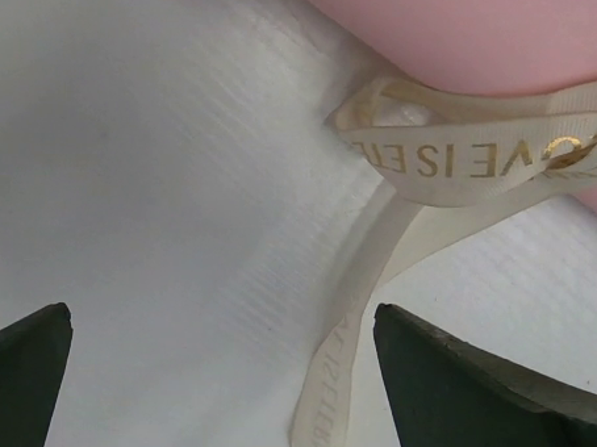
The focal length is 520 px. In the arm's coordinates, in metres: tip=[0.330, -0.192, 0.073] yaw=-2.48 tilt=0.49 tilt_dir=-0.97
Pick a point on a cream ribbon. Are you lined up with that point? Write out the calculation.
Cream ribbon: pixel (493, 157)
Spot straight below the gripper: (219, 247)
Error right in the image ≈ 0.072 m
Error up in the image ≈ 0.045 m
Image right, in the arm's axes = (cos(yaw), sin(yaw)) = (cos(-2.48), sin(-2.48)) = (-0.789, -0.614)
Image up, in the arm's axes = (-sin(yaw), cos(yaw)) = (0.614, -0.789)
Move = error right · image right + error up · image up = 0.072 · (-0.789, -0.614) + 0.045 · (0.614, -0.789) = (-0.029, -0.080) m
New position = tip + move = (0.330, -0.192) + (-0.029, -0.080) = (0.301, -0.272) m
Distance to move = √((-0.029)² + (-0.080)²) = 0.085 m
Lined up (within 0.02 m)? 0.085 ≥ 0.02, so no
